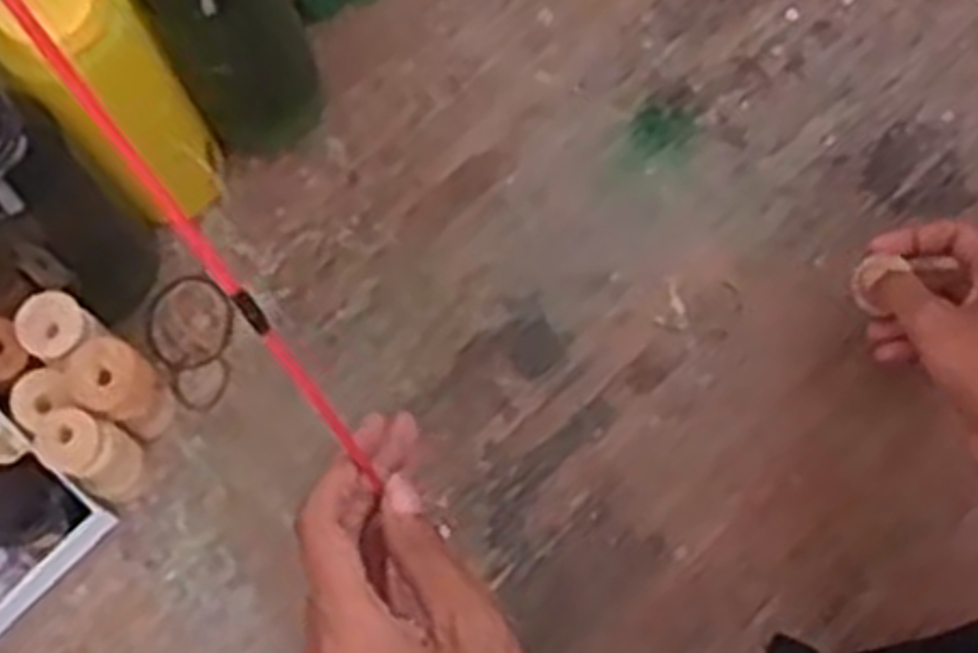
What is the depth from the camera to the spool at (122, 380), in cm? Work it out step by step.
Opposite edges: (75, 347), (166, 431)
Physical span parallel to the image plane ≈ 6.0 cm
Apparent span = √((166 − 75)² + (431 − 347)²) = 124 px
Focal length ≈ 1450 px
Distance = focal length × physical span ÷ apparent span = 1450 × 6.0 ÷ 124 = 70.2 cm
